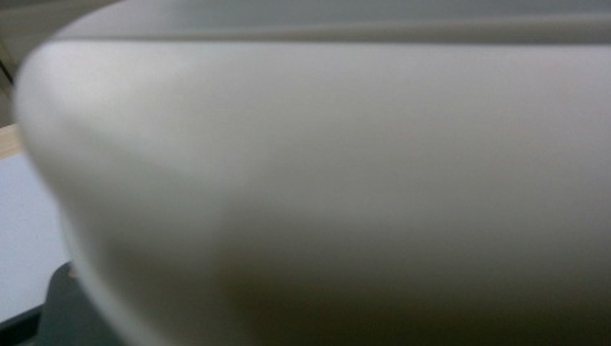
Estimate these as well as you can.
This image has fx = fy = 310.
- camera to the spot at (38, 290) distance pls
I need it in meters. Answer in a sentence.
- The spot at (38, 290) appears at a camera distance of 0.132 m.
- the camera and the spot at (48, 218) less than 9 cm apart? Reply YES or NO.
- NO.
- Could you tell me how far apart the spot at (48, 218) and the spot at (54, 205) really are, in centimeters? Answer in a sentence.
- The straight-line distance between the spot at (48, 218) and the spot at (54, 205) is 1.0 cm.
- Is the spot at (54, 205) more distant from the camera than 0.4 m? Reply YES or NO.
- NO.
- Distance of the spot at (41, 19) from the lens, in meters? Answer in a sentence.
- In this image, the depth of the spot at (41, 19) is roughly 0.999 m.
